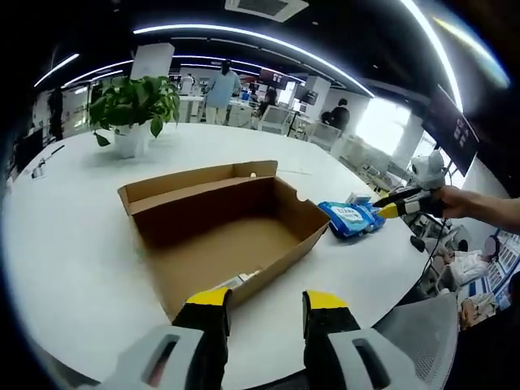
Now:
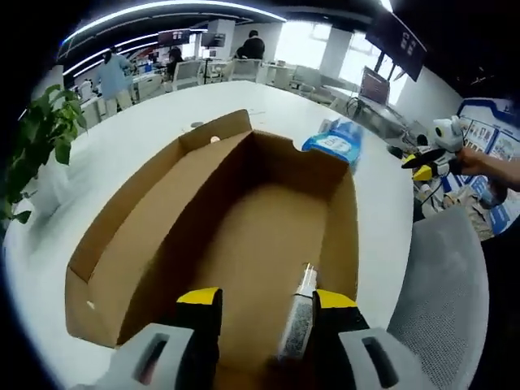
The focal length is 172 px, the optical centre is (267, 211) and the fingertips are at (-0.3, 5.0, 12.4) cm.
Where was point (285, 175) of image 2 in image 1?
[283, 216]
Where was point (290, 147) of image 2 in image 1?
[293, 195]
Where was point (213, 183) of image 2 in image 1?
[224, 194]
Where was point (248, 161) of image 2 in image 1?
[264, 196]
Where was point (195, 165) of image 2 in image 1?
[227, 182]
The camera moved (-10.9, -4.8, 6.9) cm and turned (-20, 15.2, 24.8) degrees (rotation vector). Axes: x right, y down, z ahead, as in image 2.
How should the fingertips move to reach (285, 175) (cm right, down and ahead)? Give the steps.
In image 1: (283, 216)
Lens distortion: small
Corrected for the turn = (283, 216) rotated by (20, -15.2, -24.8) degrees = (225, 158)
Shift in x = 225 − 285 = -60 px
Pixels from centre = 225 − 267 = -42 px
Depth = (focal length × move right − pixels from centre × move ahead) / shift = (172 × (-10.9) − (-42) × 6.9) / (-60) = (-1874.8 − (-289.8)) / (-60) = -1585 / (-60) = 26.4 cm
Right of the camera = (x − centre x) × depth / focal length = (285 − 267) × 26.4 / 172 = 2.8 cm
Down from the camera = (y − centre y) × depth / focal length = (175 − 211) × 26.4 / 172 = -5.5 cm
From the fingertips = (right, down, depth) − fingertips = (2.8, -5.5, 26.4) − (-0.3, 5.0, 12.4) = (3.1, -10.5, 14.0) cm
Is that point where the fingertips would close? no
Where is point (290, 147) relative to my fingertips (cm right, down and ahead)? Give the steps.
In image 1: (293, 195)
Lens distortion: small
Corrected for the turn = (293, 195) rotated by (20, -15.2, -24.8) degrees = (224, 131)
Shift in x = 224 − 290 = -66 px
Pixels from centre = 224 − 267 = -43 px
Depth = (focal length × move right − pixels from centre × move ahead) / shift = (172 × (-10.9) − (-43) × 6.9) / (-66) = (-1874.8 − (-296.7)) / (-66) = -1578.1 / (-66) = 23.9 cm
Right of the camera ≈ 3.3 cm
Down from the camera ≈ -9.4 cm
From the fingertips = (right, down, depth) − fingertips = (3.3, -9.4, 23.9) − (-0.3, 5.0, 12.4) = (3.6, -14.4, 11.5) cm
Is that point where the fingertips would close? no
